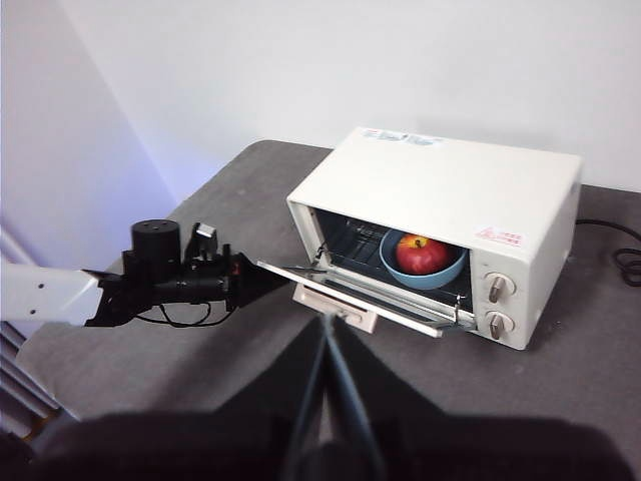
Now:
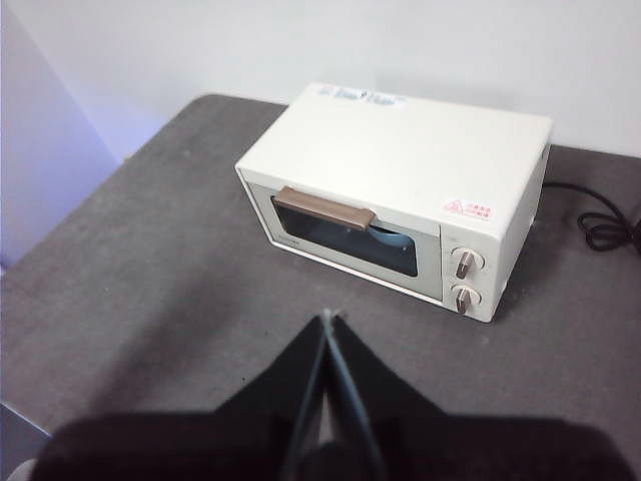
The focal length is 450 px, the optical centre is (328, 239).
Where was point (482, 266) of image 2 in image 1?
[513, 290]
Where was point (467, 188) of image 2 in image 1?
[498, 218]
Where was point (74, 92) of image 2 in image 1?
[143, 140]
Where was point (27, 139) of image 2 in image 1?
[99, 180]
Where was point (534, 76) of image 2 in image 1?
[566, 121]
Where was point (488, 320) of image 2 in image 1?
[522, 347]
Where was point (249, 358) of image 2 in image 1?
hidden
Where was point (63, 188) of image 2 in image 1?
[127, 225]
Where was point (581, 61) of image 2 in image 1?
[611, 107]
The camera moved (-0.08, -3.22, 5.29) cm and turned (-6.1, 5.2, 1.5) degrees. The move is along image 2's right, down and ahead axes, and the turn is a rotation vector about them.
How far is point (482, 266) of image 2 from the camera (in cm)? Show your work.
Match in image 1: (513, 290)
Lens distortion: small
Corrected for the turn = (513, 290) rotated by (6.1, -5.2, -1.5) degrees = (467, 237)
Parallax in y = 237 - 266 = -29 px
Pixels from centre = 237 - 239 = -2 px
Depth = (focal length × move down - pixels from centre × move ahead) / parallax = (450 × (-3.22) - (-2) × 5.29) / (-29) = (-1449 - (-10.58)) / (-29) = -1438.42 / (-29) = 49.6 cm
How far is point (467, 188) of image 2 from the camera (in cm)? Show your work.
Match in image 1: (498, 218)
Lens distortion: small
Corrected for the turn = (498, 218) rotated by (6.1, -5.2, -1.5) degrees = (453, 167)
Parallax in y = 167 - 188 = -21 px
Pixels from centre = 167 - 239 = -72 px
Depth = (focal length × move down - pixels from centre × move ahead) / parallax = (450 × (-3.22) - (-72) × 5.29) / (-21) = (-1449 - (-380.88)) / (-21) = -1068.12 / (-21) = 50.9 cm
